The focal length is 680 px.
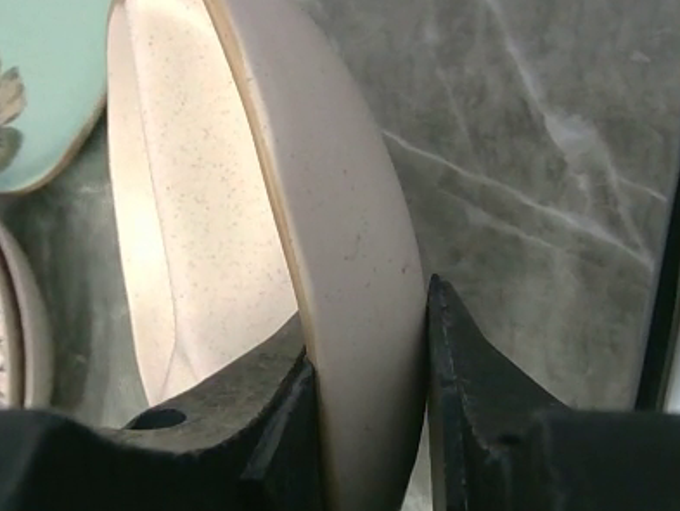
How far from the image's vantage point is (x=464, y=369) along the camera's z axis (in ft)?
0.309

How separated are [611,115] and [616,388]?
92 mm

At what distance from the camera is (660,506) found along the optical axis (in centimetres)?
3.1

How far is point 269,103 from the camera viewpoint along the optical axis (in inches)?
4.11

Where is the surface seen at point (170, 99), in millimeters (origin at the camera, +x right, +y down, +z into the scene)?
(-52, -49, 215)

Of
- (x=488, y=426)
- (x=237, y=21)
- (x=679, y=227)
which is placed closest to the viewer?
(x=488, y=426)

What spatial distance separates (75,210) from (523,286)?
0.842 feet

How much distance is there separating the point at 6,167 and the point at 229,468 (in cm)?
38.4

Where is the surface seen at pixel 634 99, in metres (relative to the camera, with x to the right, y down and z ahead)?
(0.097, -0.052, 0.214)

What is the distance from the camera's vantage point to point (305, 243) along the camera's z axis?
0.339 ft

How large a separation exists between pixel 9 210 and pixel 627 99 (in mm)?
355

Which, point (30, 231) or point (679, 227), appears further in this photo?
point (30, 231)

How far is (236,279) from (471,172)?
0.095m

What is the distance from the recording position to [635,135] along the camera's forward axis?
214 mm

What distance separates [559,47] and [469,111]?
40 mm

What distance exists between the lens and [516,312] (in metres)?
0.241

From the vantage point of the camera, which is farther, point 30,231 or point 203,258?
point 30,231

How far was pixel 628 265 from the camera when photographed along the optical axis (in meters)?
0.218

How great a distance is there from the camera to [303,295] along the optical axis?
10.3cm

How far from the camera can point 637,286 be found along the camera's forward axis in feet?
0.711

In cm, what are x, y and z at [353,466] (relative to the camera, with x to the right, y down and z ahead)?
(0.2, 3.3, 10.7)

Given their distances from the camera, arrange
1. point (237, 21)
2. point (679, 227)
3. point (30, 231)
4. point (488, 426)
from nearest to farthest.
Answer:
point (488, 426) < point (237, 21) < point (679, 227) < point (30, 231)
